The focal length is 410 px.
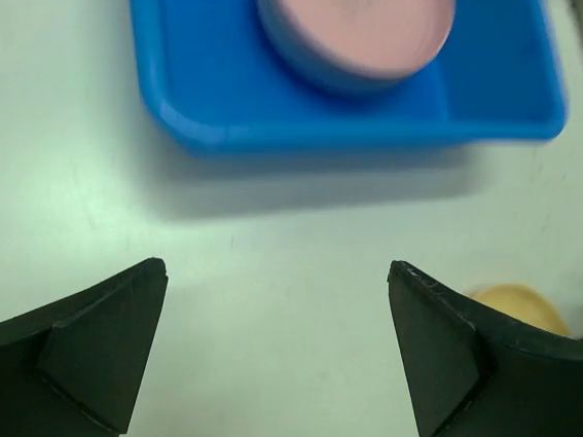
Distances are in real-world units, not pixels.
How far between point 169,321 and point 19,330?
0.878 ft

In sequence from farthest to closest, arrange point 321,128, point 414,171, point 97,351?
1. point 414,171
2. point 321,128
3. point 97,351

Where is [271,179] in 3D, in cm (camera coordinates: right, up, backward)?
(-1.9, 3.8, -39.4)

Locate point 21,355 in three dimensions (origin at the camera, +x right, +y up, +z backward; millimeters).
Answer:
(-49, -25, -72)

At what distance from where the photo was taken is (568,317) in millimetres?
517

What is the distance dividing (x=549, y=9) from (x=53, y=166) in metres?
0.706

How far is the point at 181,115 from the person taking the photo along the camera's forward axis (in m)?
0.247

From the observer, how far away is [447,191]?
18.68 inches

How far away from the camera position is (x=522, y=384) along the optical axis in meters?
0.062

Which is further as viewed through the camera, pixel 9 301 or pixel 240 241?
pixel 240 241

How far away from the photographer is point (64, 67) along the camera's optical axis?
34.0 cm

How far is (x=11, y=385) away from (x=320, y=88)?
400 mm

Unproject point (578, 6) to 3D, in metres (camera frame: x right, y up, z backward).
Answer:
(0.513, 0.378, -0.722)

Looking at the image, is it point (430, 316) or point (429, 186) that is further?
point (429, 186)

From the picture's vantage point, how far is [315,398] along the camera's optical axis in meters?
0.374

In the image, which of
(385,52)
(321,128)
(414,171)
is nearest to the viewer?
(321,128)

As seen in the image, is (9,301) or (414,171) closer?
(9,301)

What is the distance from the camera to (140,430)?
316 millimetres

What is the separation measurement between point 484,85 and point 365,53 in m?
0.158

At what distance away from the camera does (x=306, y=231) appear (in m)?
0.399

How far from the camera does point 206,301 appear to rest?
1.155ft

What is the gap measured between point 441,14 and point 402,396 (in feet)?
1.299

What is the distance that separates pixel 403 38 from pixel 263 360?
1.140 feet
